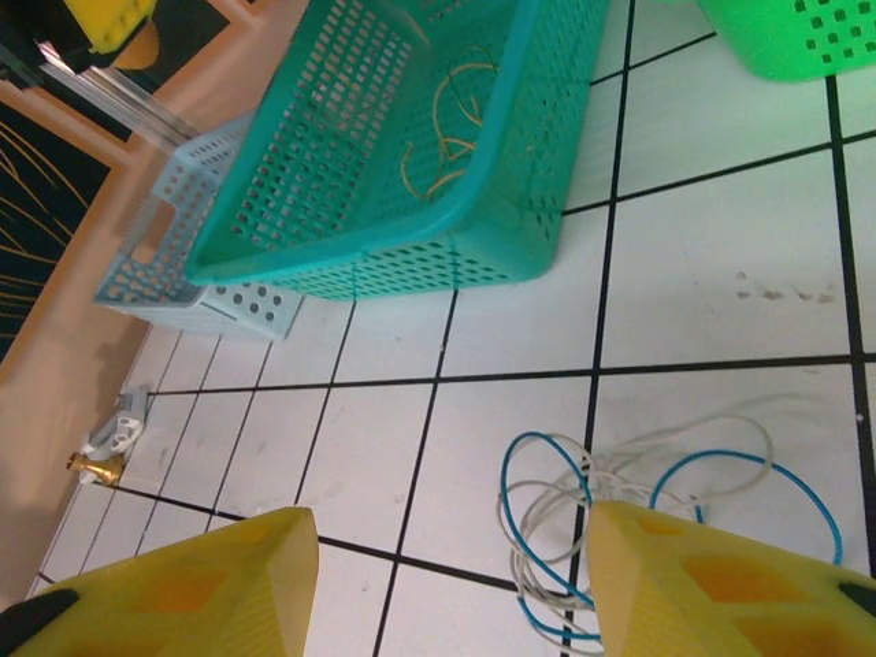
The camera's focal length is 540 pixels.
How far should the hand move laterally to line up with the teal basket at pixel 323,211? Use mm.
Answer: 93 millimeters left.
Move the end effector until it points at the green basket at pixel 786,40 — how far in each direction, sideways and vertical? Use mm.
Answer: 142 millimeters right; 82 millimeters up.
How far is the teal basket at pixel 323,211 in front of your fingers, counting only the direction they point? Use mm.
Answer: 354 millimeters.
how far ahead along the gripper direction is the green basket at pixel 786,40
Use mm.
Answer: 187 millimeters.
